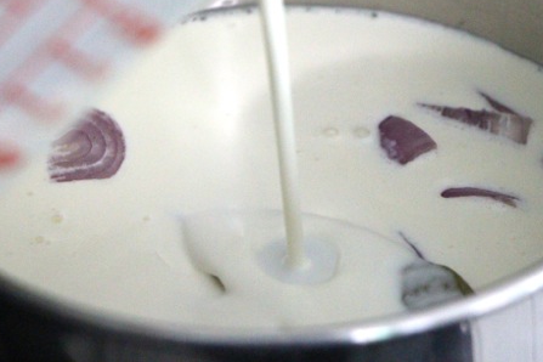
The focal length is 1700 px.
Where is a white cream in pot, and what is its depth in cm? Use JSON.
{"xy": [339, 169], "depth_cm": 43.9}
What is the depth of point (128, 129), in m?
0.46
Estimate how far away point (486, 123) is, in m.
0.45
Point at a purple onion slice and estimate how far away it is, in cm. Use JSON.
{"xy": [488, 119], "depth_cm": 45.3}
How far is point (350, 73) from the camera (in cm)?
47.4
